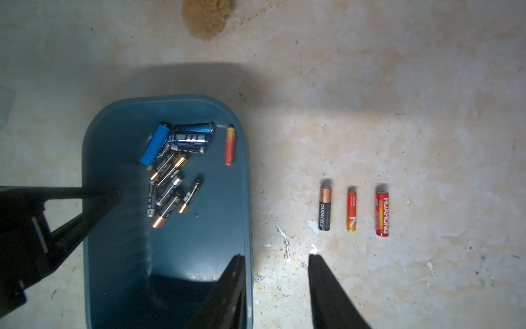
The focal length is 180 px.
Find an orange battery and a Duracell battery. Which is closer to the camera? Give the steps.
Orange battery: pixel (351, 194), depth ≈ 21.5 cm
Duracell battery: pixel (159, 218), depth ≈ 24.0 cm
Compare the depths: 21.5 < 24.0
Answer: orange battery
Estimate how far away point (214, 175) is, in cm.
23.9
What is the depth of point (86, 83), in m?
0.257
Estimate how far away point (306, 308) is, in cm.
23.8
